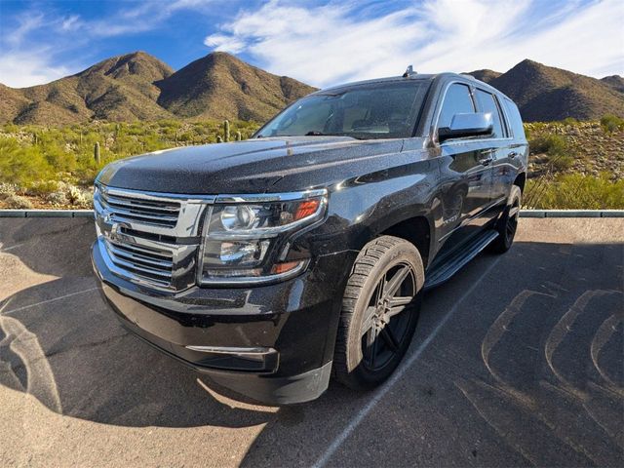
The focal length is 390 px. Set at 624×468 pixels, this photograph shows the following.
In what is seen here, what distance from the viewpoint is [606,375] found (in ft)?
7.92

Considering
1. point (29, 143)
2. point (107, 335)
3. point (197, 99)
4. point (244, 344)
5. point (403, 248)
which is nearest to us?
point (244, 344)

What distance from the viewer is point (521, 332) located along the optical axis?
9.50ft

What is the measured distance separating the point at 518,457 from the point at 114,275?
2.17 meters

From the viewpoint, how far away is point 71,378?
7.90 ft

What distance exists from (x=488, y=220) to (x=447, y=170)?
5.20 feet

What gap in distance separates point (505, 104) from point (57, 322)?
16.3ft

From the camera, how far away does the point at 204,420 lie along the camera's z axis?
208 cm

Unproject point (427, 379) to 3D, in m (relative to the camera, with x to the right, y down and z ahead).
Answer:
(0.70, 0.88, 2.38)

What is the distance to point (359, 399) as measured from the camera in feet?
7.30

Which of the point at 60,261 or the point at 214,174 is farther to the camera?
the point at 60,261

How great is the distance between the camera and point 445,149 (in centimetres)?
268

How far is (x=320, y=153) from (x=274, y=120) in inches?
70.0

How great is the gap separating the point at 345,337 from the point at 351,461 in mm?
562

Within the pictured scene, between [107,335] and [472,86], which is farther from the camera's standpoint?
[472,86]

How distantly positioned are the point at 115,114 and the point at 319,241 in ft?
207

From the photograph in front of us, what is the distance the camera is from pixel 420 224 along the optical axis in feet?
8.19

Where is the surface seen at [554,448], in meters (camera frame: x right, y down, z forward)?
(1.16, 1.03, 1.89)

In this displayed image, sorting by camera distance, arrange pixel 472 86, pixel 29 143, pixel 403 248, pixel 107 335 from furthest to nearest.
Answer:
1. pixel 29 143
2. pixel 472 86
3. pixel 107 335
4. pixel 403 248

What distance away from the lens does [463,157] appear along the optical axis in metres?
2.93

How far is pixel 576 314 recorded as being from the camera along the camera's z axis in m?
3.17

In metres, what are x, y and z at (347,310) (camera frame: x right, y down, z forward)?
(0.17, 0.37, 1.90)

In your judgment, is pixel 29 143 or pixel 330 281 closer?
pixel 330 281
